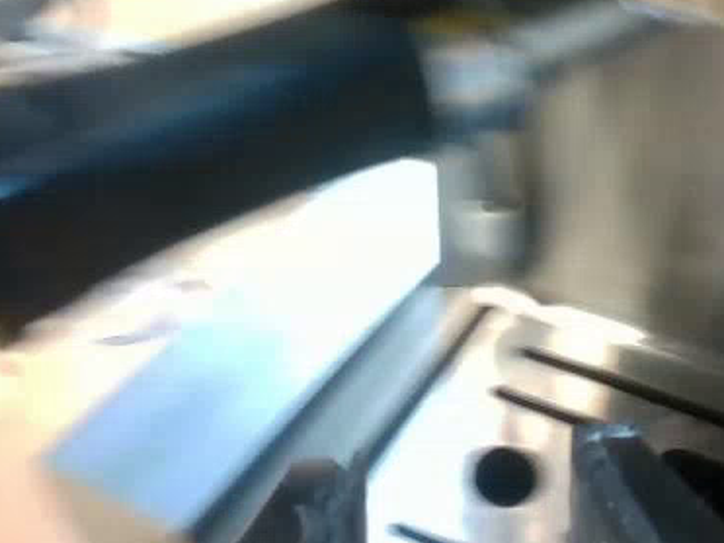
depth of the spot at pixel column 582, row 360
11.9 inches
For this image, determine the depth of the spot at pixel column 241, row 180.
7.9 inches
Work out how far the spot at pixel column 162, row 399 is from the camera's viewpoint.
12.9 inches
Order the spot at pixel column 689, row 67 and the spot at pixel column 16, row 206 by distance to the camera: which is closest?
the spot at pixel column 16, row 206
